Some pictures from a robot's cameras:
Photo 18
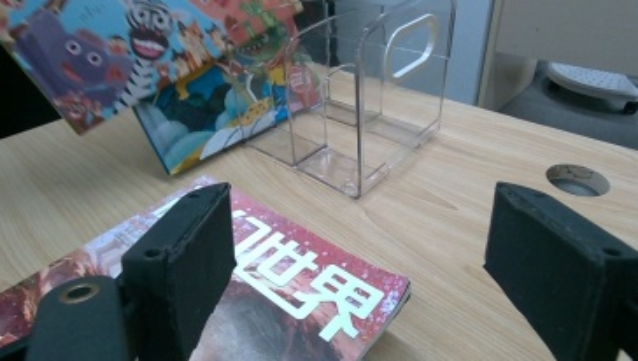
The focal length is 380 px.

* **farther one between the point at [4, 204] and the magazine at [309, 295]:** The point at [4, 204]
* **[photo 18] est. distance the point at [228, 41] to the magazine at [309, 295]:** 30.5 centimeters
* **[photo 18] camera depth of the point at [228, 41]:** 40.6 centimeters
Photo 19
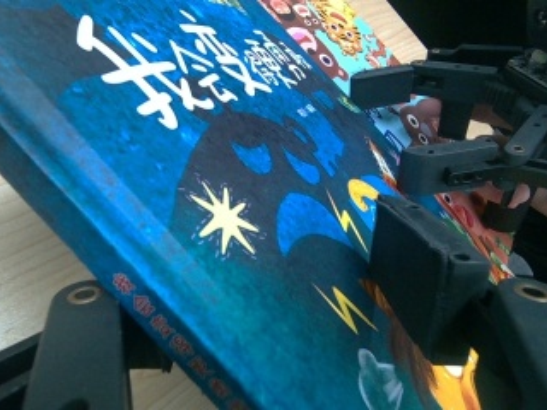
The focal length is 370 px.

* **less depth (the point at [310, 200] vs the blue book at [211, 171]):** The blue book at [211, 171]
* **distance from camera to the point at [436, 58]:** 26.8 centimeters
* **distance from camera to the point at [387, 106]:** 27.6 centimeters
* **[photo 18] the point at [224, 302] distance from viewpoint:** 20.1 centimeters
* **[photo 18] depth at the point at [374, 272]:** 21.2 centimeters
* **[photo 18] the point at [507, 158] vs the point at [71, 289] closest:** The point at [71, 289]
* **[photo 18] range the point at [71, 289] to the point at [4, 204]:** 39.7 centimeters
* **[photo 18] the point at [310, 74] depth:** 34.4 centimeters
